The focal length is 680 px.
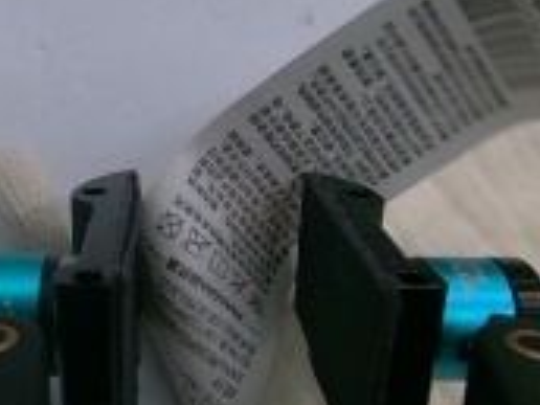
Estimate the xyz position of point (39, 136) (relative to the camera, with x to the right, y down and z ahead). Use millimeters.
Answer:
(-41, -12, 116)

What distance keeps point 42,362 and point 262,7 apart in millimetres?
101

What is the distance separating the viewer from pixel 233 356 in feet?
0.296

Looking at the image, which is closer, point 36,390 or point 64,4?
point 36,390

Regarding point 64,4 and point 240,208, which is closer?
point 240,208

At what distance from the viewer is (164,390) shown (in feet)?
0.302

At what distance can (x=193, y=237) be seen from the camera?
0.091 meters

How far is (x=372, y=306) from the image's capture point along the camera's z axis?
7.4 centimetres

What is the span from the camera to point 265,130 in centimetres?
9.6

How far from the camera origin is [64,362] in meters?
0.068

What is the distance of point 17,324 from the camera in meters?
0.067

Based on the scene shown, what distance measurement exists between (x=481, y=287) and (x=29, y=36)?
0.091 m

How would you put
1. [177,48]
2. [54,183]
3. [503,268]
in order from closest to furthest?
[503,268]
[54,183]
[177,48]

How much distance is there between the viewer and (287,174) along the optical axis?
9.8 cm

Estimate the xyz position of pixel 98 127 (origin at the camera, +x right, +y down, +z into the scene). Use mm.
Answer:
(-31, -14, 120)

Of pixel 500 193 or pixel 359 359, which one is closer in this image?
pixel 359 359

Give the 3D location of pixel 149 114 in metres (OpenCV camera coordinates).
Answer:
(-0.023, -0.016, 0.125)

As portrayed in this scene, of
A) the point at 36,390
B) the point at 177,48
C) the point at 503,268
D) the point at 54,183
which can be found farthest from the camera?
the point at 177,48

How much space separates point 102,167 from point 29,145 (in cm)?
1.3

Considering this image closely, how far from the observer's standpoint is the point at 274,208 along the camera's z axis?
0.320ft

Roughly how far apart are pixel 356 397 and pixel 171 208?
0.033 metres
